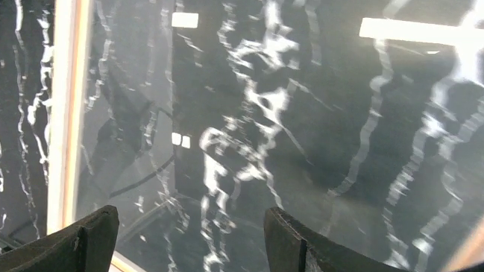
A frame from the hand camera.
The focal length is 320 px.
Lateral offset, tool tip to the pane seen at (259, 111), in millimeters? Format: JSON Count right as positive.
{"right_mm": 44}

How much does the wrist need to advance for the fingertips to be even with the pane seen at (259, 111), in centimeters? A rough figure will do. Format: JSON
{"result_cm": 9}

